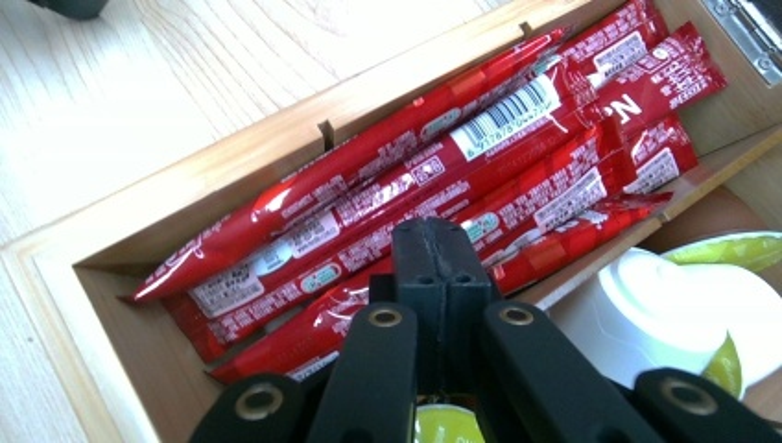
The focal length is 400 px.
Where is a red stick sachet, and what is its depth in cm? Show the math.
Pixel: (375, 150)
Opposite edges: (132, 299), (562, 33)
Size in the image = sqrt((562 - 132)^2 + (299 - 33)^2) = 506 px
Actual size ≈ 14.5 cm
Depth = focal length * actual size / size in the image = 400 * 14.5 / 506 = 11.5 cm
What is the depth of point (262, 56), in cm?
18.9
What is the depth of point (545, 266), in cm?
11.7
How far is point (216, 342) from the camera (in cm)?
12.2
